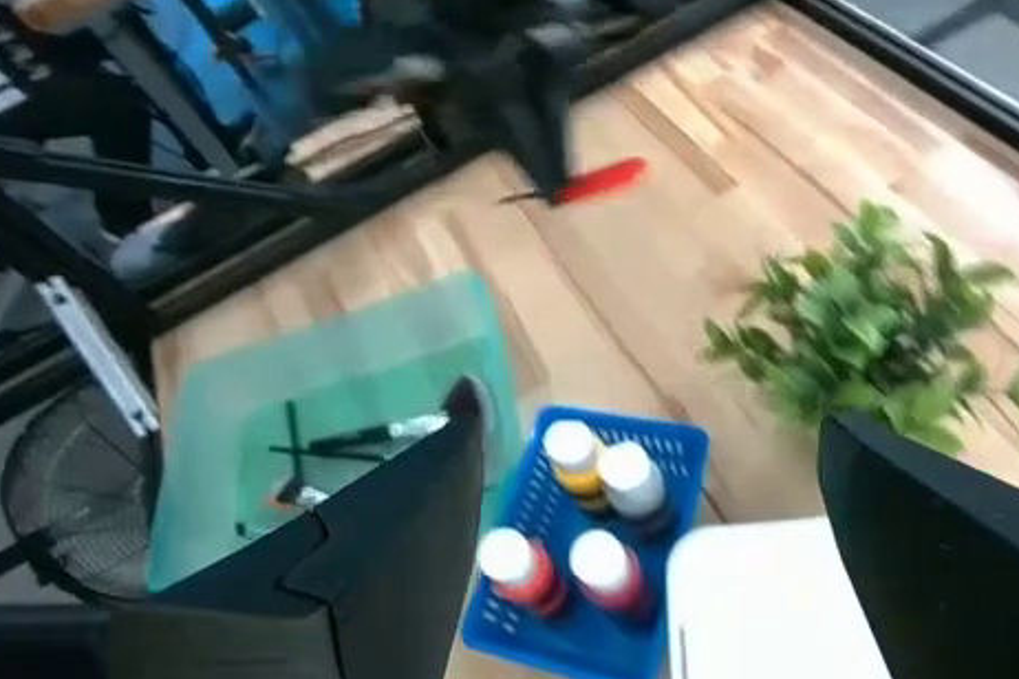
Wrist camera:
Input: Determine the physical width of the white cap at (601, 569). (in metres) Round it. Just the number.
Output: 0.03
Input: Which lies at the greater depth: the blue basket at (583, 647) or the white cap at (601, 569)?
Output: blue basket
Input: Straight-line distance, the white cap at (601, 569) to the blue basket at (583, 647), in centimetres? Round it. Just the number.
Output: 10
